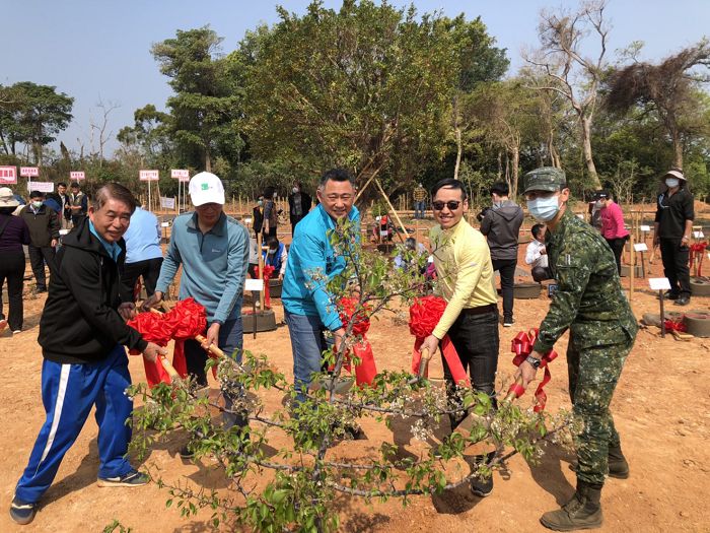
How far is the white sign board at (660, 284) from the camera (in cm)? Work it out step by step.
Opposite edges: (648, 284), (669, 283)
Real span ≈ 24.8 cm
Apparent span = sqrt((669 - 648)^2 + (284 - 283)^2) = 21 px
Focal length ≈ 490 px
Depth = focal length * real span / apparent span = 490 * 24.8 / 21 = 578.7 cm
